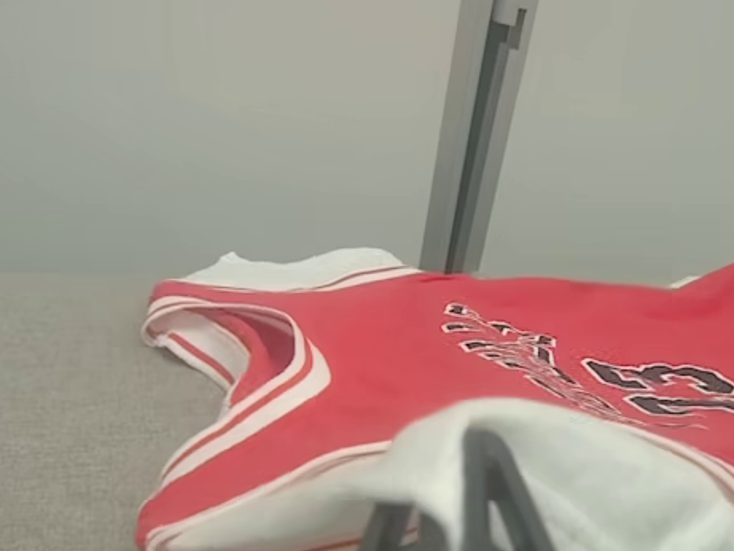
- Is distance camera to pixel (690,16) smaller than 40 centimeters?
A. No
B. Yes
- A
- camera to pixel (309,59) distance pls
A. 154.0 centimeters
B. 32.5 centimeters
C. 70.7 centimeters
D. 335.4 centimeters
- C
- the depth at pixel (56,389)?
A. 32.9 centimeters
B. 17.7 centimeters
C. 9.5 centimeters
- A
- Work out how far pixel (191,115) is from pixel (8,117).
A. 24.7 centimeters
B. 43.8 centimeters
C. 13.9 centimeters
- C
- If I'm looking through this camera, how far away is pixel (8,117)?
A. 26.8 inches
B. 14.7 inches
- A
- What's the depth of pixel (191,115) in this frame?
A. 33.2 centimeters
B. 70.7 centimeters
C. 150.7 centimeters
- B
